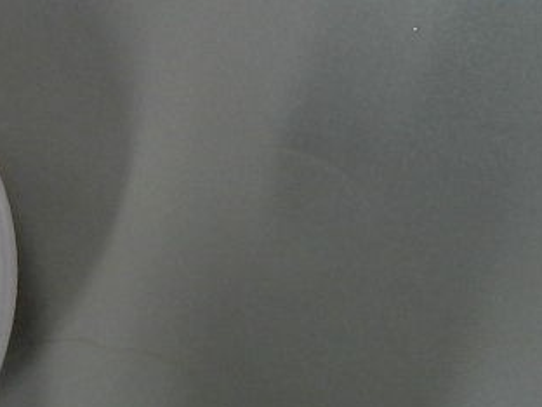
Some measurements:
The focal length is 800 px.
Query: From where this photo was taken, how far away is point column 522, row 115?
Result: About 27.5 cm.
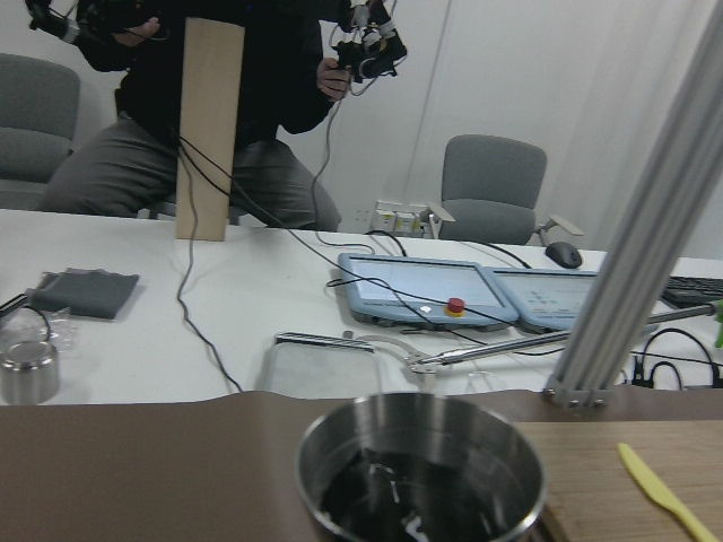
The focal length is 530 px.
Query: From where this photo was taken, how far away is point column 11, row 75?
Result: About 172.7 cm.
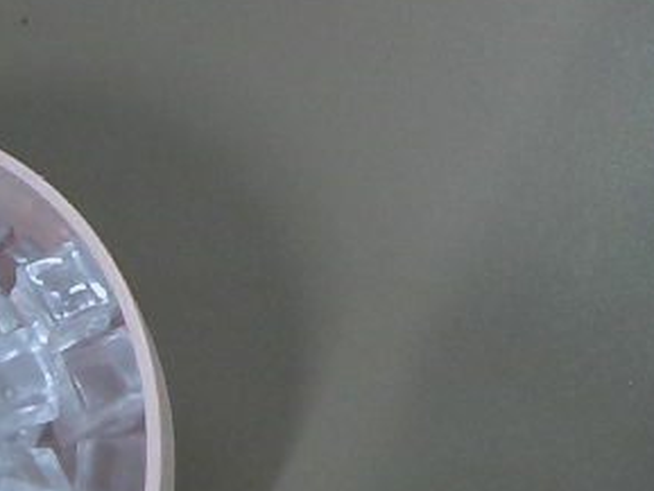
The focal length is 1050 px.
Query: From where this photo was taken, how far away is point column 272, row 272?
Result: About 37.4 cm.
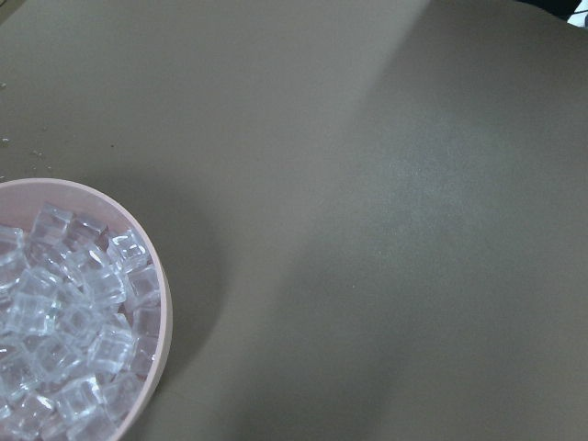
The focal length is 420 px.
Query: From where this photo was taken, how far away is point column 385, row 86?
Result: About 42.3 cm.
